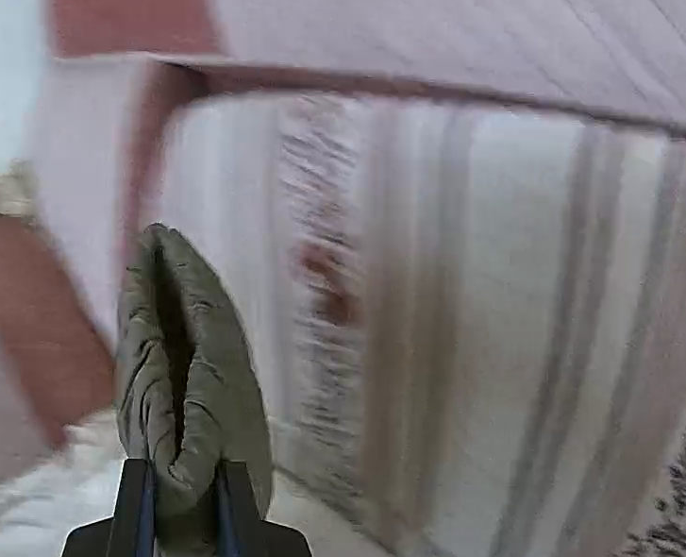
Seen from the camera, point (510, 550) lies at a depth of 11 inches.
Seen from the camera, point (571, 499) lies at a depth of 10 inches.
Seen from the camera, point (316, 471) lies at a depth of 17 inches.
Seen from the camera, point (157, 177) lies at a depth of 20 inches.
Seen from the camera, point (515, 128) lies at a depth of 11 inches.
